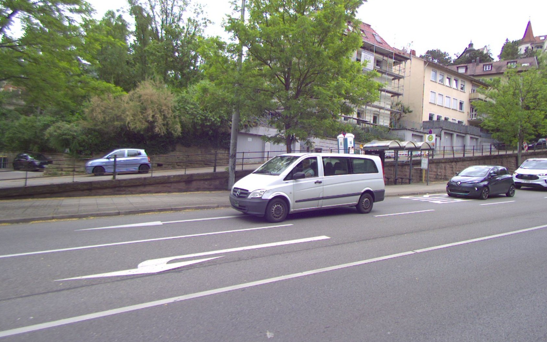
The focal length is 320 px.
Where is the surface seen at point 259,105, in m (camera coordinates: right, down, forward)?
(-0.63, -2.82, 14.26)

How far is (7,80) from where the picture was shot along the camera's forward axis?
11387 mm

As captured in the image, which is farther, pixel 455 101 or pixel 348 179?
pixel 455 101

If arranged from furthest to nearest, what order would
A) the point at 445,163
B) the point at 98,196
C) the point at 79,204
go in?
the point at 445,163 > the point at 98,196 > the point at 79,204

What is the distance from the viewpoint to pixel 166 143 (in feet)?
74.8

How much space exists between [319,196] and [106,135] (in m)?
16.8

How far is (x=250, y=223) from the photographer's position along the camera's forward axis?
8.08m

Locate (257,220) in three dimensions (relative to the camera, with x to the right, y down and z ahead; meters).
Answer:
(-0.42, 1.25, 8.42)

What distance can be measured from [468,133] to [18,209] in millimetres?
47636

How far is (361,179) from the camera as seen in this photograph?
33.7ft

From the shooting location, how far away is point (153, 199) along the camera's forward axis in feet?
37.0

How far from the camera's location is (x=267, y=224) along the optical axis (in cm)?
808

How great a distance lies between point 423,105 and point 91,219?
4353cm

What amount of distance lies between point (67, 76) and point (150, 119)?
426 inches

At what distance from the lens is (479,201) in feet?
42.7

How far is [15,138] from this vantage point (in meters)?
32.4

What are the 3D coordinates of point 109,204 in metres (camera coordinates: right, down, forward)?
(-5.23, 1.02, 10.27)

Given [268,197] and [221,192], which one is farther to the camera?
[221,192]

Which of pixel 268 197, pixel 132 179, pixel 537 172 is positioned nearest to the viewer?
pixel 268 197

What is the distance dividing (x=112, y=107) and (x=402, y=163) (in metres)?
20.1

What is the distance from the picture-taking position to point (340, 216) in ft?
30.7

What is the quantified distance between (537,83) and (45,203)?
108 ft

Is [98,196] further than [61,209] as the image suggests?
Yes
